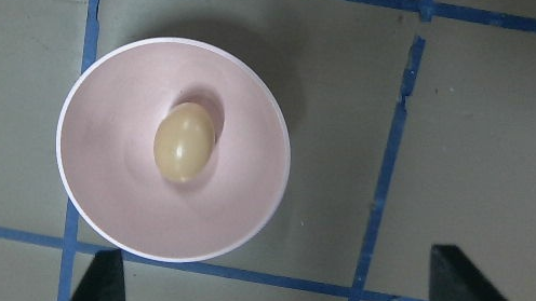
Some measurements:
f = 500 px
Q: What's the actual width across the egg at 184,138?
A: 0.041 m.
